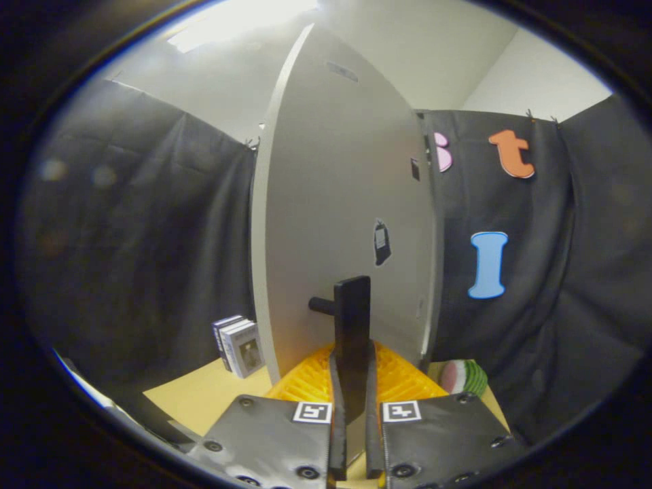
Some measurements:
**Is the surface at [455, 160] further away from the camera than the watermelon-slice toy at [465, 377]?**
yes

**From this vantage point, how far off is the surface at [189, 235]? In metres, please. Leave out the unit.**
0.805

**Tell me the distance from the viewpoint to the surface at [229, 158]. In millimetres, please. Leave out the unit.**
986

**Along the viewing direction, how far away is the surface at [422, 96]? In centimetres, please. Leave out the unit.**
126.4

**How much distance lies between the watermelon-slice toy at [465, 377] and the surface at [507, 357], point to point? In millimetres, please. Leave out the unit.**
381

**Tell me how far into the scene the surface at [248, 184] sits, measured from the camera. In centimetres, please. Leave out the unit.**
111.2

